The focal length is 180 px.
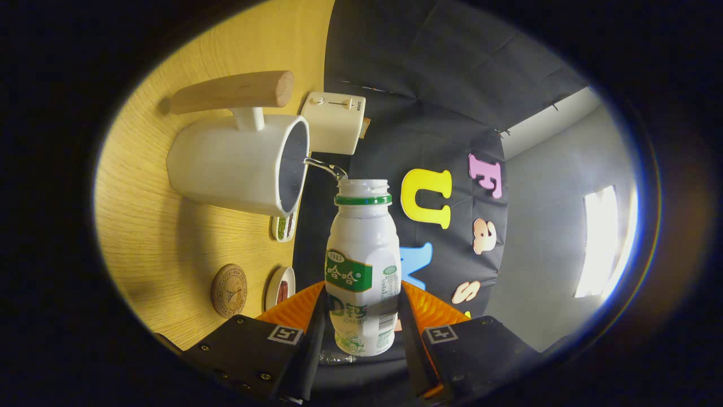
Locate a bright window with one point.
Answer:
(601,243)

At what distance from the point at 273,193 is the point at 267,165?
0.056ft

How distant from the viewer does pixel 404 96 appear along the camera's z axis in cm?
91.5

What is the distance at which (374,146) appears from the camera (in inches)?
33.49

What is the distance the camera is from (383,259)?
107 mm

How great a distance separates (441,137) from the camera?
0.926 meters

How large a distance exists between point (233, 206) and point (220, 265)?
0.137 m

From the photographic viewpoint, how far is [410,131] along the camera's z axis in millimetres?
894

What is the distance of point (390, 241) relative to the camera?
0.368ft

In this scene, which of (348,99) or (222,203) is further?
(348,99)

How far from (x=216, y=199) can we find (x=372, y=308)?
0.133m

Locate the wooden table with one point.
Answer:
[152, 237]

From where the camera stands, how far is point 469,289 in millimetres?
867

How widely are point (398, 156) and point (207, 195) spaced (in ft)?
2.856

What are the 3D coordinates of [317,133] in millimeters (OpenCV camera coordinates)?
(-128, -237, 448)

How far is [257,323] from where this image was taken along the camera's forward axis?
0.065 meters

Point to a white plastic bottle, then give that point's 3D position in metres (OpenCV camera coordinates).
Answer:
(362, 260), at (-0.001, 0.033, 0.104)

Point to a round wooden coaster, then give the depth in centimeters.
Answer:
[229, 290], 16.7 centimeters

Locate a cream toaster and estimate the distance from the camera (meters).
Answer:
(334, 121), 0.401 meters

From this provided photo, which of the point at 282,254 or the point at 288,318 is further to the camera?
the point at 282,254

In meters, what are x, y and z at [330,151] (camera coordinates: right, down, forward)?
(-0.115, -0.221, 0.572)

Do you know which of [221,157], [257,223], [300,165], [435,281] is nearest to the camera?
[221,157]

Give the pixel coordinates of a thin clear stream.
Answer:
[323, 165]
